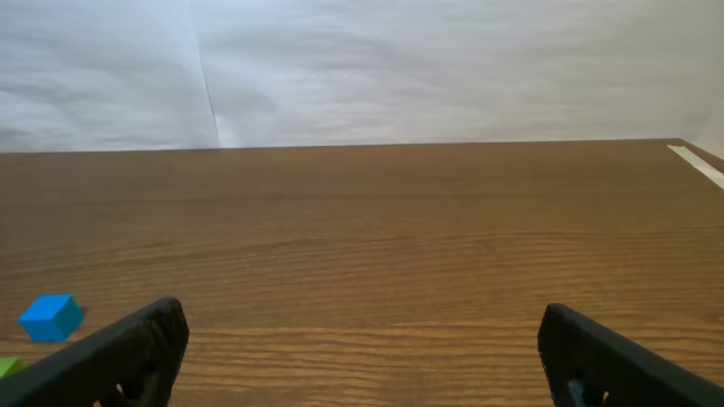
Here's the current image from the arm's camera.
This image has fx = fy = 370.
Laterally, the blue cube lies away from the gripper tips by 25 cm to the left.
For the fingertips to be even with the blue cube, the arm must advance 14 cm.
